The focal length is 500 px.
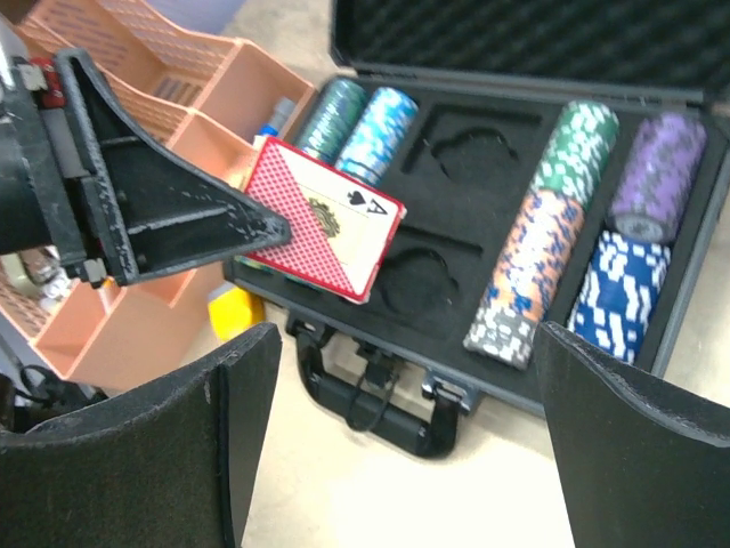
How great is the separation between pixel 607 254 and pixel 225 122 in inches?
14.65

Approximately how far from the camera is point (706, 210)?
25.8cm

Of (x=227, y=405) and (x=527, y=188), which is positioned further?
(x=527, y=188)

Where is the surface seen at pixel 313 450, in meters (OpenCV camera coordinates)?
(-0.038, 0.133, 0.376)

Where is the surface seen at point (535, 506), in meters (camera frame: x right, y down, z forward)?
(0.104, 0.142, 0.291)

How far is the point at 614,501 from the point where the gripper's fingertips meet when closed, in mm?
74

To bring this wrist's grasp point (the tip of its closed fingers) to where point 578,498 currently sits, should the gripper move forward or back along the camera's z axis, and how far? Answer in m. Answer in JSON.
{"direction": "back", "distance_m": 0.042}

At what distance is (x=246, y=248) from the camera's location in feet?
0.864

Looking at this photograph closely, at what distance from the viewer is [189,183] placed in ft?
0.817

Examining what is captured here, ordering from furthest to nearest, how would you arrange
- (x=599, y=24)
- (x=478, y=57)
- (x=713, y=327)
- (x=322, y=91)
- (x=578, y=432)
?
(x=322, y=91) > (x=478, y=57) > (x=599, y=24) > (x=713, y=327) > (x=578, y=432)

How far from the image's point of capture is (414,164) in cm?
37.9

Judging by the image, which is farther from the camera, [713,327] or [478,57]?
[478,57]

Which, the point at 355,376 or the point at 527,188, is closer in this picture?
the point at 527,188

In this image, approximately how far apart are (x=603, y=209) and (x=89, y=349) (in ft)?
1.264

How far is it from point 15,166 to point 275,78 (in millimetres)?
319

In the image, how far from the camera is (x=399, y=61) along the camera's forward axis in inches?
16.73

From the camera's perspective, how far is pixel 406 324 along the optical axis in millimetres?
323

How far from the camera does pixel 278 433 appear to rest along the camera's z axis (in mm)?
396

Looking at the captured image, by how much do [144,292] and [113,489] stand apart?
0.380 m

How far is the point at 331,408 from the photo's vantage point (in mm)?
366

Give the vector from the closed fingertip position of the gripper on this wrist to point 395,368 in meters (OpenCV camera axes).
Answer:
(0.010, 0.052, 0.215)

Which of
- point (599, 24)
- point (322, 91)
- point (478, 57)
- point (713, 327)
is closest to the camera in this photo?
point (713, 327)

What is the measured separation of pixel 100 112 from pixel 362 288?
0.157 metres

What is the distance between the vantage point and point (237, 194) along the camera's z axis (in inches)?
10.12

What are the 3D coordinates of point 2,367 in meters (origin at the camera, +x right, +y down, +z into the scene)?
(-0.403, 0.104, 0.587)

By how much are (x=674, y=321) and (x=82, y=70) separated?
0.998 ft

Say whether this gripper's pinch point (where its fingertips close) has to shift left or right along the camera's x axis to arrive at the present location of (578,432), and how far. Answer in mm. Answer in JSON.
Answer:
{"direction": "right", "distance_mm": 35}
